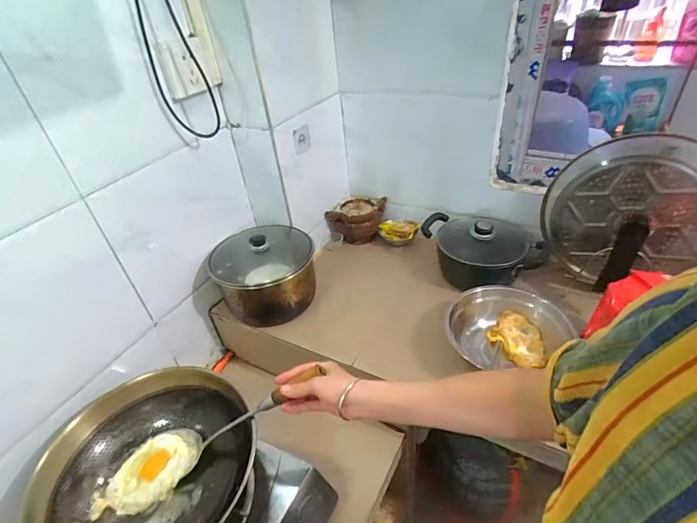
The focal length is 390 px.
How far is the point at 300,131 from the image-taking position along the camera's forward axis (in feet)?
2.949

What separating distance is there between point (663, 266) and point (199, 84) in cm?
96.3

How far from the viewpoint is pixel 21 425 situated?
712mm

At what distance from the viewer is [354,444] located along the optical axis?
34.29 inches

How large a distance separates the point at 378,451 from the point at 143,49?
898 millimetres

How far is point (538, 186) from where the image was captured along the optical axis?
2.967ft

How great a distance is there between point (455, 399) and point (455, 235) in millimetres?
556

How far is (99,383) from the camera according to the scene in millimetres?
811

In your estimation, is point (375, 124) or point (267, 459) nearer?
point (267, 459)

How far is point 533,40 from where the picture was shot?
29.68 inches

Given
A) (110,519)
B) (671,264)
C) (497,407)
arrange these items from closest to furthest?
1. (497,407)
2. (110,519)
3. (671,264)

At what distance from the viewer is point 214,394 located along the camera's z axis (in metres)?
0.701

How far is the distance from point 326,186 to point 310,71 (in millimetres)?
337

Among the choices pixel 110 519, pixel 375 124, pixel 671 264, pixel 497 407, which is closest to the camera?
pixel 497 407

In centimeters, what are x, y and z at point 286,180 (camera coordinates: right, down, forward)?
(-14.4, -19.0, 91.9)

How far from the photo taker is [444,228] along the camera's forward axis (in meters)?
0.975

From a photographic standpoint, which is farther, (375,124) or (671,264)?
(375,124)

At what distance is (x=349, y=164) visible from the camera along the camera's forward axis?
1167 mm

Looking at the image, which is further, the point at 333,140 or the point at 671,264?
the point at 333,140

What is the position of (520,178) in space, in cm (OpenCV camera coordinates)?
(40.1, -19.2, 91.9)

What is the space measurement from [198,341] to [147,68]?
592 mm

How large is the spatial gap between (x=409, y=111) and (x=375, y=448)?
0.801 meters

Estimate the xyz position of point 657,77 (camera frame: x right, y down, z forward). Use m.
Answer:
(1.170, -0.697, 1.491)
